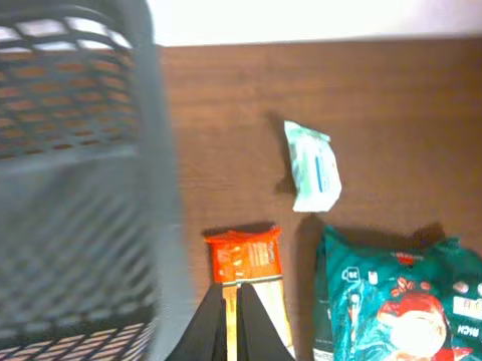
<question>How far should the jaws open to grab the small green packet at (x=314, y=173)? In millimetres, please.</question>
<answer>It measures about 57 millimetres.</answer>
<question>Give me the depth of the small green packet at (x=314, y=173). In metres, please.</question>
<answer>About 0.429 metres.</answer>
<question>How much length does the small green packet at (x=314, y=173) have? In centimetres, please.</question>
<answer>That's around 11.0 centimetres.</answer>
